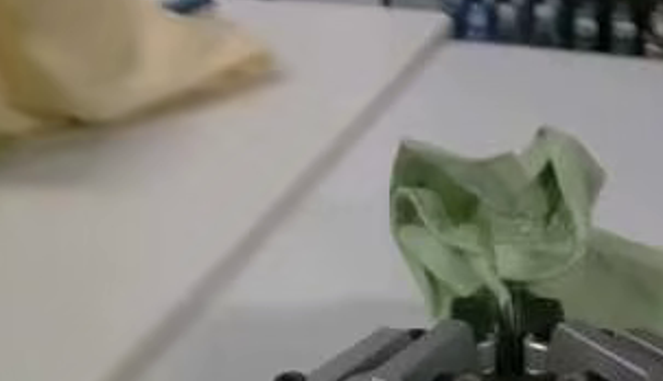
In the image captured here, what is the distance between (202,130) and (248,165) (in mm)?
62

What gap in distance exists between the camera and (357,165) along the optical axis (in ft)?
1.38

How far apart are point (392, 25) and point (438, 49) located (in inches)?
2.96

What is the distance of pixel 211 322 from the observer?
1.033 feet

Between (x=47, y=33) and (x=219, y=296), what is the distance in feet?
0.81

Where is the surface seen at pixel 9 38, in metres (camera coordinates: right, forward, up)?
(-0.190, 0.468, 0.093)

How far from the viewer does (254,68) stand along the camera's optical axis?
55.4cm

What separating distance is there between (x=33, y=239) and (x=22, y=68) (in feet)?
0.46

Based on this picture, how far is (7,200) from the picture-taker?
16.50 inches

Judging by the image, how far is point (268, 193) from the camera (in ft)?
1.32

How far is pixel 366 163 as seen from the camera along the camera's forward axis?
0.42 metres

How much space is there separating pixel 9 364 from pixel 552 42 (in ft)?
4.00

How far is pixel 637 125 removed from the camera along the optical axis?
436 mm

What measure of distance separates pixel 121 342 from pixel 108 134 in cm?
20.5

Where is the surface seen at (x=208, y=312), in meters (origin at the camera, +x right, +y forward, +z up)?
(-0.049, 0.321, -0.050)

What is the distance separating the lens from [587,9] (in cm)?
139.2

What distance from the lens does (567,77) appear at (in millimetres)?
511

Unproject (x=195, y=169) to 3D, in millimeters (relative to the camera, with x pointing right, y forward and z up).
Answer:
(-74, 431, 13)
